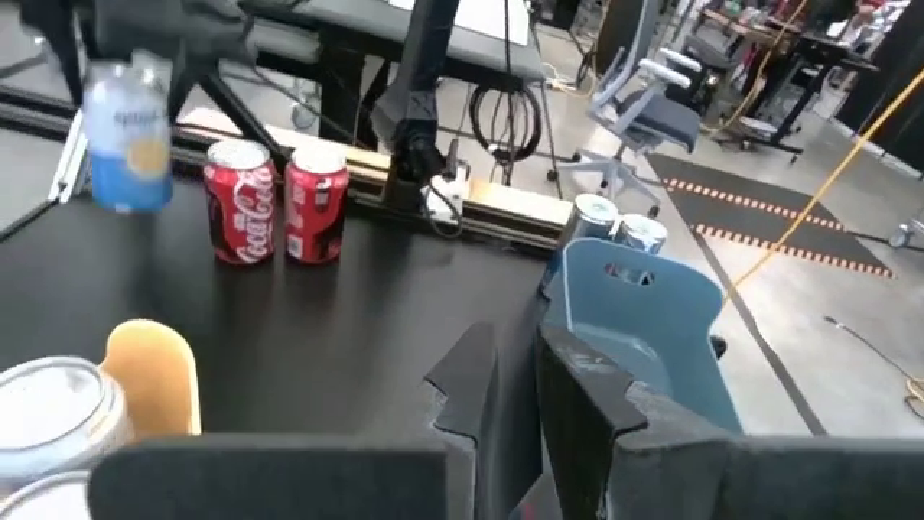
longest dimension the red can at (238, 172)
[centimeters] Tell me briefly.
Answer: The longest measurement of the red can at (238, 172) is around 12.8 cm.
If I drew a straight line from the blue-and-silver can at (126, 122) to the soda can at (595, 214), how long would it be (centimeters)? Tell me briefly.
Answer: Between the blue-and-silver can at (126, 122) and the soda can at (595, 214), the distance is 46.2 cm.
